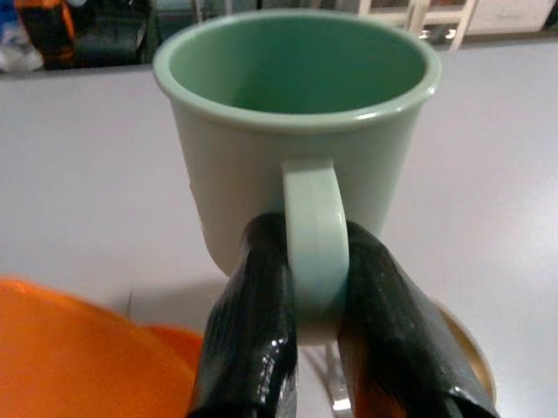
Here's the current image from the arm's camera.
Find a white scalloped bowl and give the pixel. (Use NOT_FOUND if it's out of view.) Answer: NOT_FOUND
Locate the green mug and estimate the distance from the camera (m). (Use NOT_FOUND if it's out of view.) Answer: [296, 130], 0.076 m
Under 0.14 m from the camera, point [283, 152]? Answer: yes
